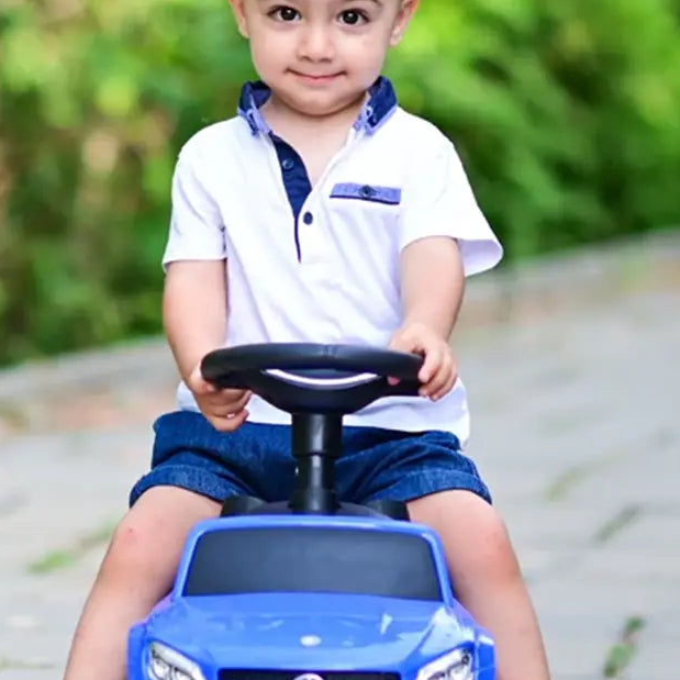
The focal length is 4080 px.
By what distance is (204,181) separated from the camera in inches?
257

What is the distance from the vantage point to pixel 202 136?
21.6 feet

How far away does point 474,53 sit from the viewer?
1857cm

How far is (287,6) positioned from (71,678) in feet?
3.61

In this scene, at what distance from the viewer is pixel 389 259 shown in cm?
646

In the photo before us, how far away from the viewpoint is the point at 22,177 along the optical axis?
15.6m

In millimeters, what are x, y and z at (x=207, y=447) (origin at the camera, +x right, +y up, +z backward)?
(-211, -171, -6467)

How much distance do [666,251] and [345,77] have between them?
13.9m

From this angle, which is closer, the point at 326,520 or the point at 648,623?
the point at 326,520

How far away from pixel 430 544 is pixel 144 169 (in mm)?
10225

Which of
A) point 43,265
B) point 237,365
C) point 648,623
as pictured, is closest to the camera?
point 237,365

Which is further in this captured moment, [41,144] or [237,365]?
[41,144]

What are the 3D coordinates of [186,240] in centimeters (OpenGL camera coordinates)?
(-25, 16, -651)

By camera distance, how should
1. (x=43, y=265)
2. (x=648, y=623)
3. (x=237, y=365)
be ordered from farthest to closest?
(x=43, y=265) → (x=648, y=623) → (x=237, y=365)

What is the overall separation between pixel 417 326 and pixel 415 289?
0.27 m

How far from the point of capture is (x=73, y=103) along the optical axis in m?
15.0

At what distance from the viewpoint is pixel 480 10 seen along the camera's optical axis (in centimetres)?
1900

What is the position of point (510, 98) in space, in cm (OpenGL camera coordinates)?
(79, 112, -1890)

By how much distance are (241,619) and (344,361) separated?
0.39m

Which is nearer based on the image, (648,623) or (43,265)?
(648,623)

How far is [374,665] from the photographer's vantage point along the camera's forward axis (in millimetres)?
5648

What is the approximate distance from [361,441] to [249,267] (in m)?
0.33

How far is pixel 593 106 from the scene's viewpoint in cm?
2057
